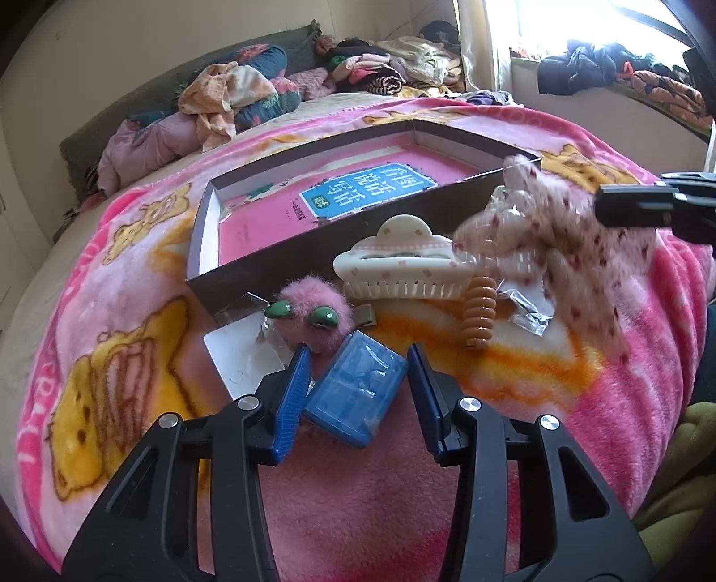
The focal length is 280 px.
[request] Find the distance between point (506, 400) and point (574, 279). Answer in centimeters.
[reply] about 6.2 centimetres
[request] What is the depth value of point (396, 134) in centimeters?
[reply] about 35.3 centimetres
[request] From the camera, how far is point (574, 279) in centimeters?
[reply] about 8.8 centimetres
[request] Could you check which is nearer to the camera, point (551, 246) or point (451, 367)?
[reply] point (551, 246)
[request] How far away from the viewer does point (473, 159) sit in centimeters?
[reply] about 27.7 centimetres
[request] Q: distance between point (551, 246) and point (396, 134) in centimeters?
[reply] about 32.3 centimetres
[request] How much distance separates the camera from point (545, 232) in centimeters?
[reply] about 10.1 centimetres
[request] What distance is point (506, 400) from the camera at in centimeters?
[reply] about 10.5 centimetres
